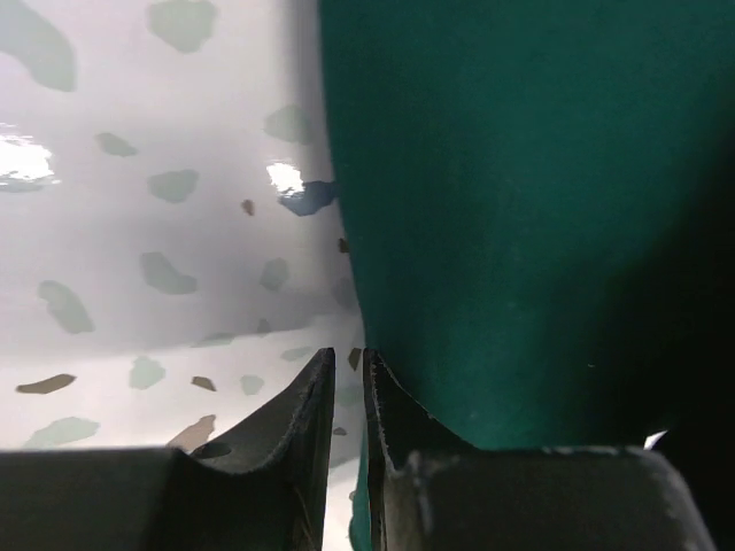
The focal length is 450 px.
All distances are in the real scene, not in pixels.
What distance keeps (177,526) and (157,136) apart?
0.099 metres

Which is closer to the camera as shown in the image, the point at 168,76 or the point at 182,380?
the point at 168,76

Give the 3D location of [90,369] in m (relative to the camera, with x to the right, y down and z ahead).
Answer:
(-0.086, 0.027, 0.134)

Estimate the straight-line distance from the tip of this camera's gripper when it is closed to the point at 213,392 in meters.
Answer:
0.053

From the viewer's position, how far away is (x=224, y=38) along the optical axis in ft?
0.336

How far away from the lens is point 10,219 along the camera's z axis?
0.105 meters

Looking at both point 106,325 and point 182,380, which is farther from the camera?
point 182,380

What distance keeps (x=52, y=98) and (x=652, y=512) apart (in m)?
0.123

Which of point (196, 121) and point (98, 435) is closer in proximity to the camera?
point (196, 121)

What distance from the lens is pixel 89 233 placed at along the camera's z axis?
0.113 m

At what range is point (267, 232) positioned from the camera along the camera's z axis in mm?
134

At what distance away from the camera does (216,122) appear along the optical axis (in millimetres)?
112

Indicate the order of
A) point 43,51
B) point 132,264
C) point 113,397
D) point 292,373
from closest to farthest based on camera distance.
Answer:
point 43,51, point 132,264, point 113,397, point 292,373

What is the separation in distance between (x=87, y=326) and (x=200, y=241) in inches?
1.59

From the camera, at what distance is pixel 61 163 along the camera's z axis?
10.3cm

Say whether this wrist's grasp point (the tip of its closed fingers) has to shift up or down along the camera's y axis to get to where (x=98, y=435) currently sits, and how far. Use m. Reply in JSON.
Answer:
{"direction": "down", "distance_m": 0.028}

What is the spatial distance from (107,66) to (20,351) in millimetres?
82

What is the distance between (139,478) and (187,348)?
12.1 centimetres

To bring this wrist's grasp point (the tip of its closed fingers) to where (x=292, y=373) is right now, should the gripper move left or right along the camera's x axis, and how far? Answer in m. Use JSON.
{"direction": "left", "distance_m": 0.023}

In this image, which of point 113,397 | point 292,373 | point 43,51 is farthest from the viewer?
point 292,373

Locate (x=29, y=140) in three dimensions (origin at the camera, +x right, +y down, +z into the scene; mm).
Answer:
(-76, -31, 98)

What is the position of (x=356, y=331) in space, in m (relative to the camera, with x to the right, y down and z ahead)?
(-0.007, 0.020, 0.172)

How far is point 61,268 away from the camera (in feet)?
0.377

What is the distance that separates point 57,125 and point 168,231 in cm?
3.4

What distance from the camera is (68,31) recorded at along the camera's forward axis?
0.091 m

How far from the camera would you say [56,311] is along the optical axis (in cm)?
12.1

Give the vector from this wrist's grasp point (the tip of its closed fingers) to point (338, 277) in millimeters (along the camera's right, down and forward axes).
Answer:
(-4, -25, 6)
